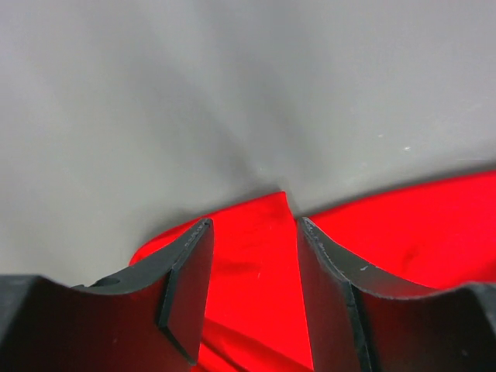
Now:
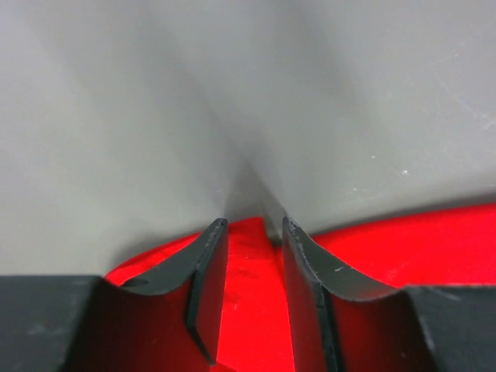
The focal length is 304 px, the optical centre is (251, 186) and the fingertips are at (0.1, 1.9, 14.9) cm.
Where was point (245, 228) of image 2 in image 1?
[268, 202]
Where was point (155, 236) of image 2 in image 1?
[186, 212]
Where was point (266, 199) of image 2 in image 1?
[289, 175]
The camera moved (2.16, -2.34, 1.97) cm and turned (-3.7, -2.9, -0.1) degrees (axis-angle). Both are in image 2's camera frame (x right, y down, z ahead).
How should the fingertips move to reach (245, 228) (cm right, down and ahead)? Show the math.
Match in image 1: (268, 202)
Lens distortion: small
With the camera's turn undone = (268, 202) rotated by (3.7, 2.9, 0.1) degrees = (283, 182)
Parallax in y = 182 - 228 = -46 px
Pixels from centre = 182 - 186 = -4 px
Depth = (focal length · move down - pixels from centre · move ahead) / parallax = (304 · (-2.34) - (-4) · 1.97) / (-46) = (-711.36 - (-7.88)) / (-46) = -703.48 / (-46) = 15.3 cm
Right of the camera = (x - centre x) · depth / focal length = (245 - 251) · 15.3 / 304 = -0.3 cm
Down from the camera = (y - centre y) · depth / focal length = (228 - 186) · 15.3 / 304 = 2.1 cm
Offset = (right, down, depth) - fingertips = (-0.3, 2.1, 15.3) - (0.1, 1.9, 14.9) = (-0.4, 0.2, 0.4) cm
Between the fingers? yes
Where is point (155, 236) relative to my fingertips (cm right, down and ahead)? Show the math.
Match in image 1: (186, 212)
Lens distortion: small
With the camera's turn undone = (186, 212) rotated by (3.7, 2.9, 0.1) degrees = (202, 192)
Parallax in x = 202 - 155 = 47 px
Pixels from centre = 202 - 251 = -49 px
Depth = (focal length · move right - pixels from centre · move ahead) / parallax = (304 · 2.16 - (-49) · 1.97) / 47 = (656.64 - (-96.53)) / 47 = 753.17 / 47 = 16.0 cm
Right of the camera = (x - centre x) · depth / focal length = (155 - 251) · 16.0 / 304 = -5.1 cm
Down from the camera = (y - centre y) · depth / focal length = (236 - 186) · 16.0 / 304 = 2.6 cm
Offset = (right, down, depth) - fingertips = (-5.1, 2.6, 16.0) - (0.1, 1.9, 14.9) = (-5.2, 0.7, 1.1) cm
Between the fingers? no
